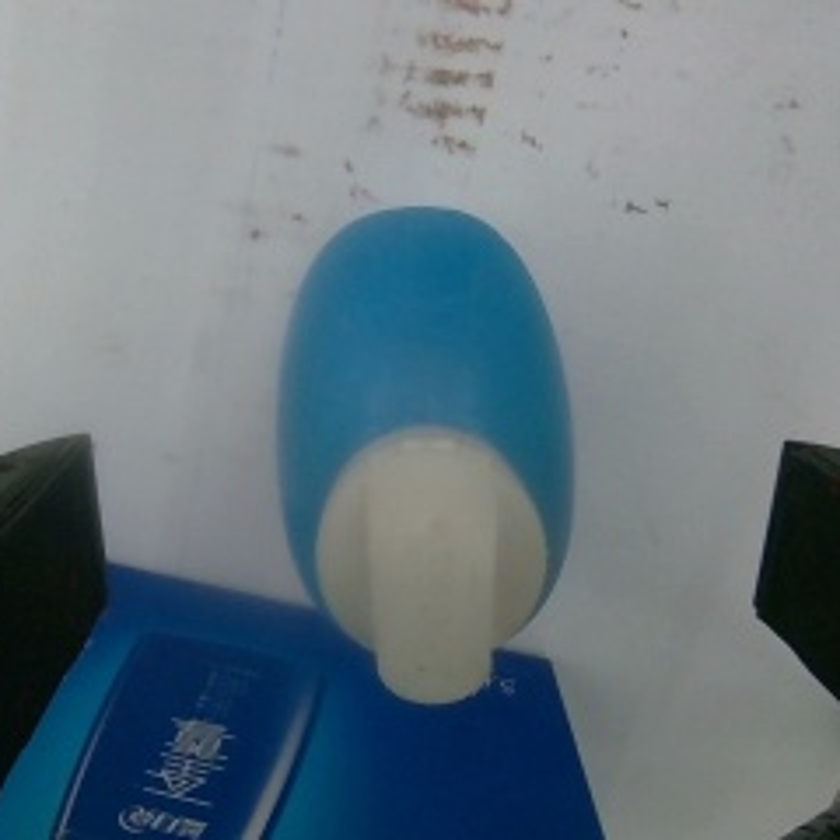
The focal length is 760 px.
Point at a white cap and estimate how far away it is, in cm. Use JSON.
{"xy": [435, 572], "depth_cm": 10.1}
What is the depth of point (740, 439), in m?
0.292
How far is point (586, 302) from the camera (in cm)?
28.3
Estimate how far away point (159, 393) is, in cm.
30.0
